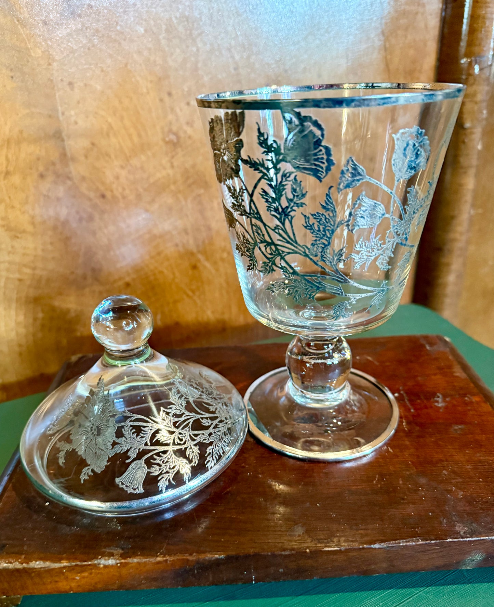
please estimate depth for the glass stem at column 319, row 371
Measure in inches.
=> 14.6in or so.
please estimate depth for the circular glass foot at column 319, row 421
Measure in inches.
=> 14.6in or so.
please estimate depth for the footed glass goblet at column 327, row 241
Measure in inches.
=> 12.1in or so.
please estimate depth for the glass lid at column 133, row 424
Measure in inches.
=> 12.9in or so.
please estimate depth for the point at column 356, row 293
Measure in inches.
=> 12.7in or so.
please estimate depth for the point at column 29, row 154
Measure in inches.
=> 15.9in or so.
